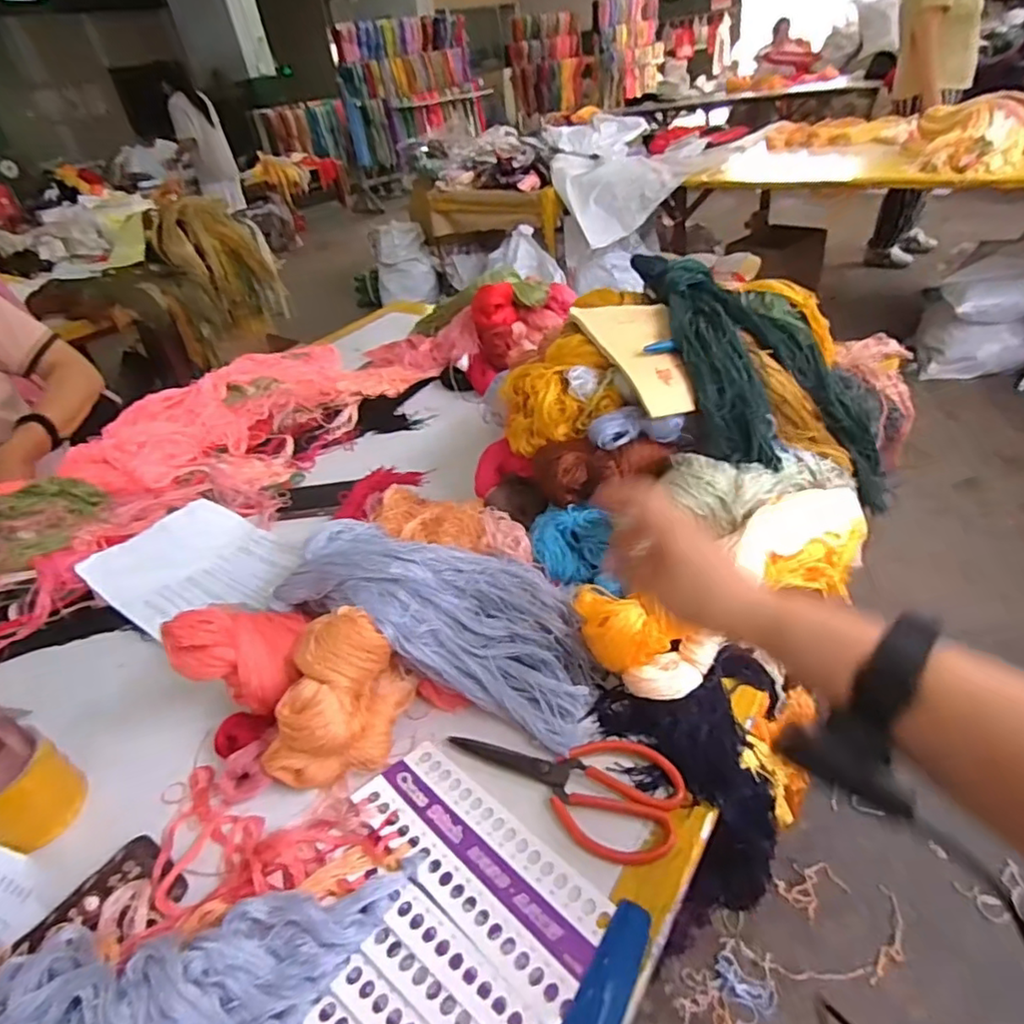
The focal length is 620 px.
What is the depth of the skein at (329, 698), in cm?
54.7
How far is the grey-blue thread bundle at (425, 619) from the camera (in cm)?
60.6
